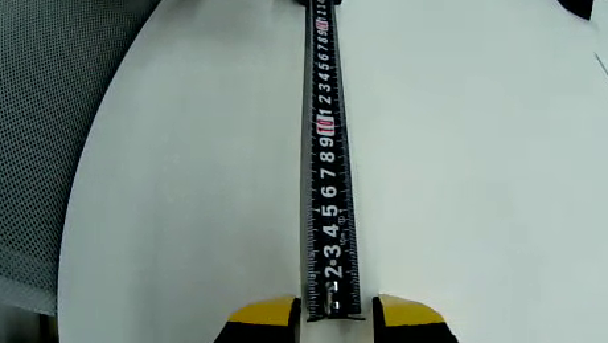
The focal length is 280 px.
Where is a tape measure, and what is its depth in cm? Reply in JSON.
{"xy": [333, 290], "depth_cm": 11.7}
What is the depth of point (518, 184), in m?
0.153
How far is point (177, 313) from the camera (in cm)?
12.2
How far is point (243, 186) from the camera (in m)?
0.154
